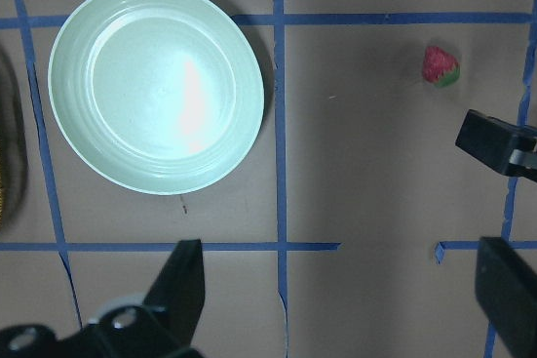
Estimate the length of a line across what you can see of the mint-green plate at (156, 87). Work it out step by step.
True size ≈ 19.5 cm
Opposite edges: (49, 87), (262, 87)
Size in pixels = 262 - 49 = 213 px
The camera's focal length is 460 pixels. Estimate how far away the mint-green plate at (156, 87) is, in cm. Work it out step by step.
Distance = focal length × true size / size in pixels = 460 × 19.5 / 213 = 42.1 cm
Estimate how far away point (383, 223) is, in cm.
48.0
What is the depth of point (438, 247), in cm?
48.6
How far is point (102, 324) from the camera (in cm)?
9.7
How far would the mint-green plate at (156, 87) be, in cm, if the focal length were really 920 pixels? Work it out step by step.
Distance = focal length × true size / size in pixels = 920 × 19.5 / 213 = 84.2 cm
